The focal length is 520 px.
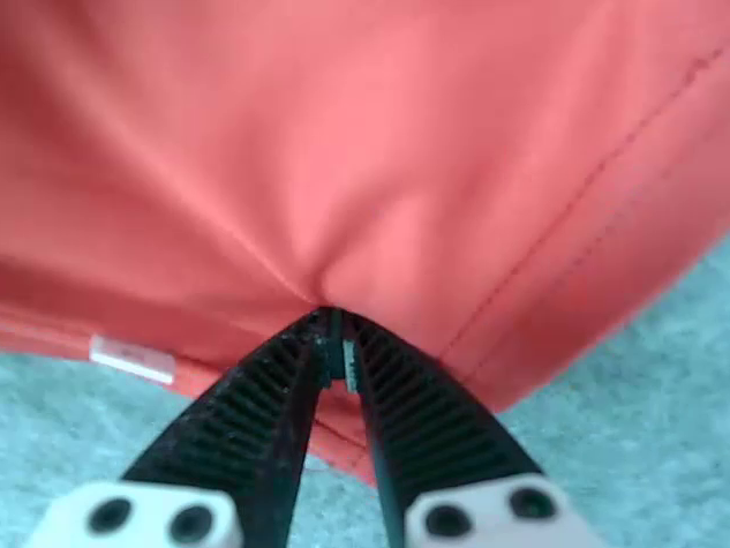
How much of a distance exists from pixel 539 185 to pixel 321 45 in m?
0.049

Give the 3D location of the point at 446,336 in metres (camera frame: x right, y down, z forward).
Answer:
(0.019, 0.014, 0.121)

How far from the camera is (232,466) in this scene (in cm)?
8.5

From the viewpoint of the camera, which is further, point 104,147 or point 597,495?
point 597,495

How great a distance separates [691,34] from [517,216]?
41mm

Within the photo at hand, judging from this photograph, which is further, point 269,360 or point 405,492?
point 269,360

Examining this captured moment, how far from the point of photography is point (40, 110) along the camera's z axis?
4.19 inches

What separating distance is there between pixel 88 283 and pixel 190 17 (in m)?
0.069

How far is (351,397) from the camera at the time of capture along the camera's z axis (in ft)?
0.430

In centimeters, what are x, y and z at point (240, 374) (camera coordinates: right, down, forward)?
(-2.5, 2.0, 10.5)

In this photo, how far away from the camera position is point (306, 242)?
115mm

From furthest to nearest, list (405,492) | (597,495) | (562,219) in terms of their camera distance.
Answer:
(597,495) → (562,219) → (405,492)

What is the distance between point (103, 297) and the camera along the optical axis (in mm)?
129

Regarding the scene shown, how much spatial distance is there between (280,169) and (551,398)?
0.085m

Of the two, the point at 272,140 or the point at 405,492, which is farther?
the point at 272,140

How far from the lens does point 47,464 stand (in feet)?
0.529

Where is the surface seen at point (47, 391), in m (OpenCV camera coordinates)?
(-0.088, 0.033, 0.145)

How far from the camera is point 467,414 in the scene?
9.4 cm

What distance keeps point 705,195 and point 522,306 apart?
0.039 metres

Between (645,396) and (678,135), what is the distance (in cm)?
6.4

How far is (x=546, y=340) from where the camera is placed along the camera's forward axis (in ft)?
0.381

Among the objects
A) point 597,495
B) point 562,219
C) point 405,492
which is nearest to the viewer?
point 405,492

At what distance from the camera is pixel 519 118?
3.84 inches
